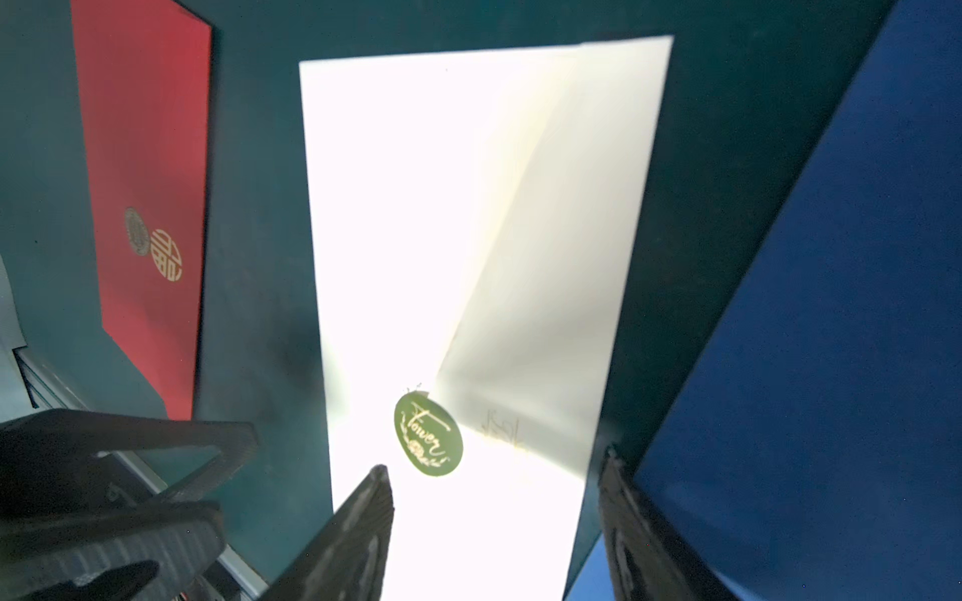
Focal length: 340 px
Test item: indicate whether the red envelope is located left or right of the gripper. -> Left.
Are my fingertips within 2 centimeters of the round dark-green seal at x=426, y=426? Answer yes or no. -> No.
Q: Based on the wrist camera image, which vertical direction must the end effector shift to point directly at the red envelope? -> Up.
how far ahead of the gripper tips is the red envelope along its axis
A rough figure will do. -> 11 centimeters.
